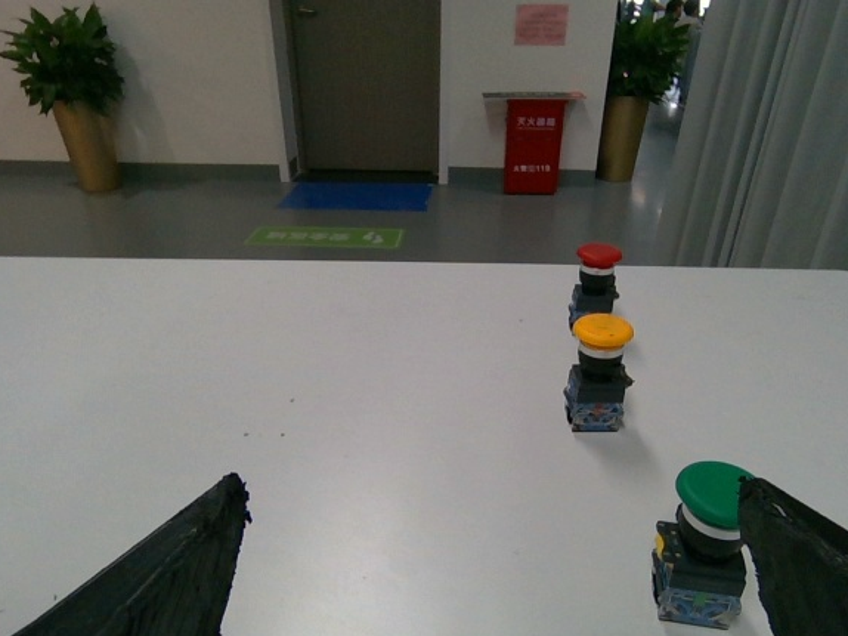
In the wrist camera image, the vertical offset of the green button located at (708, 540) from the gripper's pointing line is eleven centimetres down.
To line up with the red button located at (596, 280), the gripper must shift right.
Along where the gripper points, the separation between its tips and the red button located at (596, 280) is thirty-eight centimetres.
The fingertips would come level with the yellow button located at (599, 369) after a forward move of twenty-four centimetres.
